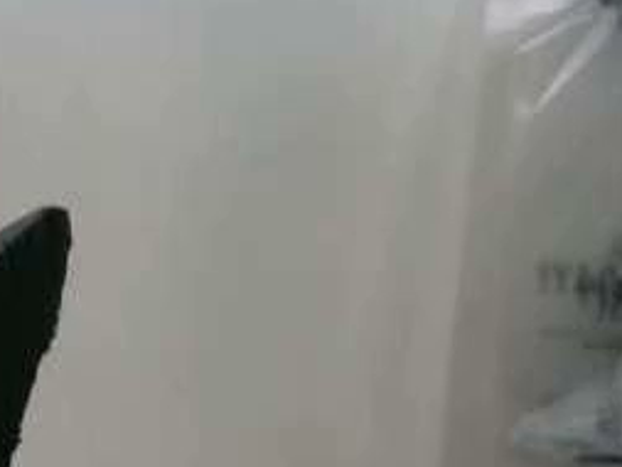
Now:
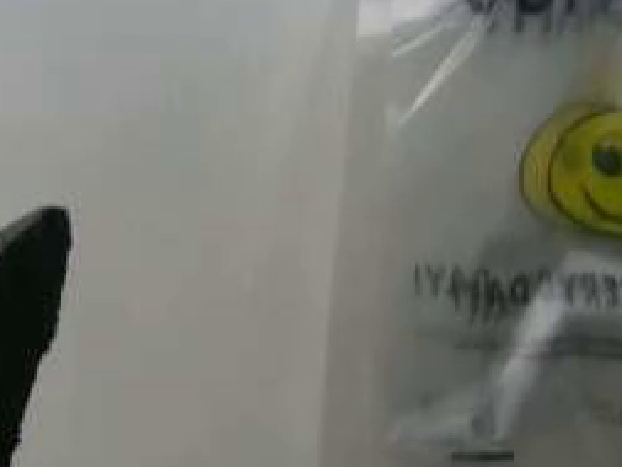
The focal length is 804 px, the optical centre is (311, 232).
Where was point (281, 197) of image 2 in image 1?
[404, 196]
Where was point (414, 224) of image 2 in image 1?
[541, 220]
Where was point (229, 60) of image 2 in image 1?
[356, 60]
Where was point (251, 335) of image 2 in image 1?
[373, 334]
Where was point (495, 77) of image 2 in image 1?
out of view
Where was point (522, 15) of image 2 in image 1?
out of view
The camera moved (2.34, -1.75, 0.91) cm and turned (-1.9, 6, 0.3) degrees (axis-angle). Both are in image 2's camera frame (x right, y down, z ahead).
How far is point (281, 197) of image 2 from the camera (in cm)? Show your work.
Match in image 1: (404, 196)
Lens distortion: small, but non-square pixels can throw off triangulation
Depth ~ 49.0 cm
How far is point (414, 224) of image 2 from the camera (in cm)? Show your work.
Match in image 1: (541, 220)
Lens distortion: small
With the camera's turn undone = (541, 220) rotated by (1.9, -6, -0.3) degrees = (452, 193)
Shift in x = 452 - 414 = 38 px
Pixels from centre = 452 - 311 = 141 px
Depth = (focal length * move right - pixels from centre * move ahead) / shift = (804 * 2.34 - 141 * 0.91) / 38 = (1881.36 - 128.31) / 38 = 1753.05 / 38 = 46.1 cm
